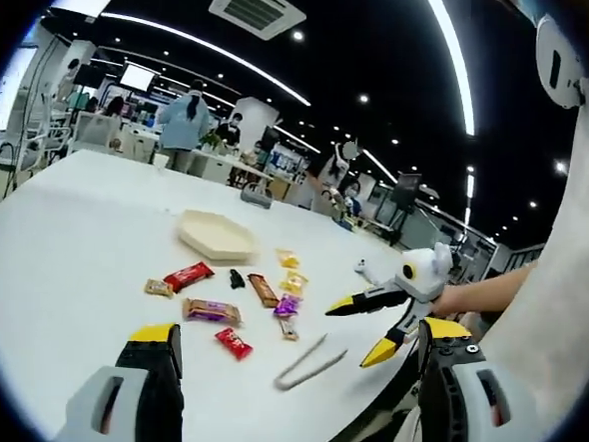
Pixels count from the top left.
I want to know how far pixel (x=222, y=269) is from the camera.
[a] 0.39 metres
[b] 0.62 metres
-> [a]
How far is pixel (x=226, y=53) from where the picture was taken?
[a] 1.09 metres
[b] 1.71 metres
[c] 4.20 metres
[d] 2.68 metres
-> [d]
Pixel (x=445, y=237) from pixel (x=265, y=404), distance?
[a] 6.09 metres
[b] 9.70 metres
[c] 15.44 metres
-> [a]
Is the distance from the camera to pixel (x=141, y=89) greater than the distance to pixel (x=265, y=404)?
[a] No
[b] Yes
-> [b]
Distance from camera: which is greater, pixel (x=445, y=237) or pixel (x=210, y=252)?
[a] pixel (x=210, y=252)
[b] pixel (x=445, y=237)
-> [b]
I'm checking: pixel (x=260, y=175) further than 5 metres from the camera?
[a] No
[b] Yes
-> [a]
